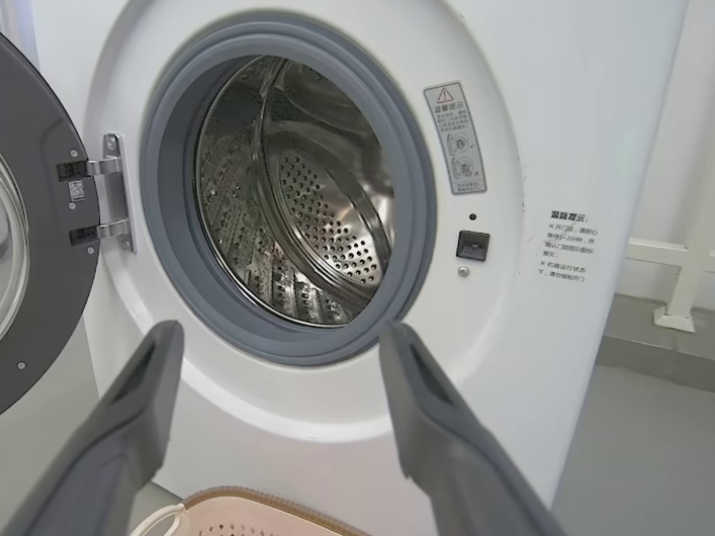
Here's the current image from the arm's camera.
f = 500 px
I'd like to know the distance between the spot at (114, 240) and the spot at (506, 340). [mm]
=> My estimate is 433 mm.
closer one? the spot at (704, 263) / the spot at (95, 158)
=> The spot at (95, 158) is closest.
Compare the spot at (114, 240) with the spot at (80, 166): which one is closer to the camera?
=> The spot at (80, 166) is closest.
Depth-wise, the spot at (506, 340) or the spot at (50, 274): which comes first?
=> The spot at (506, 340).
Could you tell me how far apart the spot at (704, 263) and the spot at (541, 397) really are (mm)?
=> roughly 802 mm
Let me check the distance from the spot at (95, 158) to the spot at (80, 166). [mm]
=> Around 37 mm, point to point.
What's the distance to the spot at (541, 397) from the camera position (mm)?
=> Its depth is about 391 mm.
